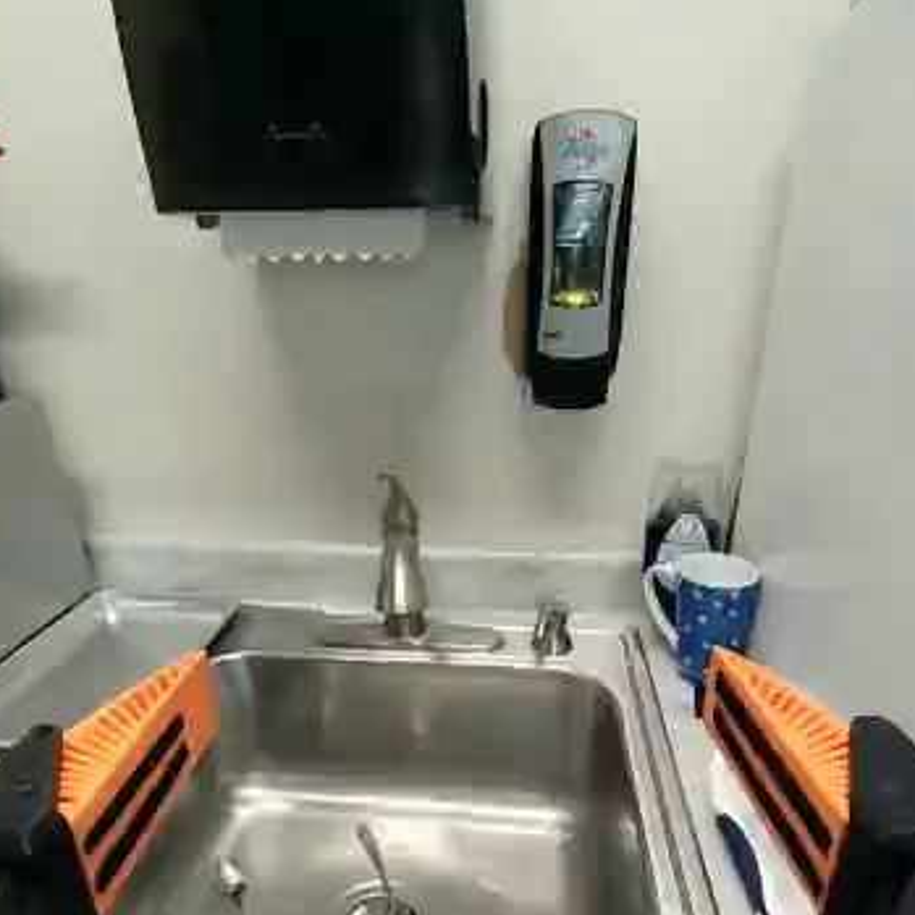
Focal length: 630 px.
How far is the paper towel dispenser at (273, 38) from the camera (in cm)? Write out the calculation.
True size ~ 29.1 cm
Endpoints: (122, 42), (465, 35)
Apparent size = sqrt((465 - 122)**2 + (42 - 35)**2) = 343 px
Distance = focal length * true size / apparent size = 630 * 29.1 / 343 = 53.4 cm
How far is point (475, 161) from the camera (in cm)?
54.7
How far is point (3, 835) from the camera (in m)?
0.107
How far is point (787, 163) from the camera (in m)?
0.677
